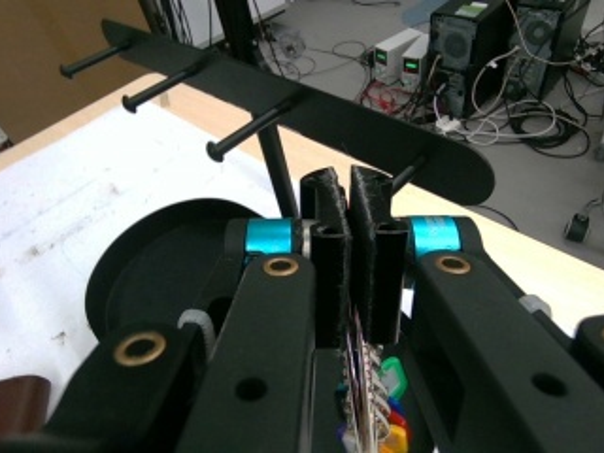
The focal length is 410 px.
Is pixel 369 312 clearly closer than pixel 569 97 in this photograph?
Yes

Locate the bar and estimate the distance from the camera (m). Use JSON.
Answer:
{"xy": [335, 117], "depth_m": 0.160}

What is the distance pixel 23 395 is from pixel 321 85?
173.4 cm

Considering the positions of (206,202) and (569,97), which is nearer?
(206,202)

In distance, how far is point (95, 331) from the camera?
0.30 meters

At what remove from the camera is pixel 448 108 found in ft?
5.00

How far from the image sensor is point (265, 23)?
93.66 inches

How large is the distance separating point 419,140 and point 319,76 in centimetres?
186.8

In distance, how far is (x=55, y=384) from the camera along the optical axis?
0.31m

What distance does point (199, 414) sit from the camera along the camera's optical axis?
0.154ft

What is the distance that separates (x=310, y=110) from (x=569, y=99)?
171.7 cm

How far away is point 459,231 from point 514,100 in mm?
1656

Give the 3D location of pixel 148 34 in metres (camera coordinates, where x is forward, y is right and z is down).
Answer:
(0.223, -0.083, -0.104)

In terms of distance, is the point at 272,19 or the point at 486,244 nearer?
the point at 486,244

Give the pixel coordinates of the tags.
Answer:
(376, 401)

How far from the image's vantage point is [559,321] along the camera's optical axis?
11.43 inches

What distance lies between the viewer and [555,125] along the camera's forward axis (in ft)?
4.60

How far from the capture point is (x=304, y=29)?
88.94 inches

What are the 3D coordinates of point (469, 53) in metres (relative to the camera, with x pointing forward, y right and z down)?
(1.320, 0.545, -0.563)
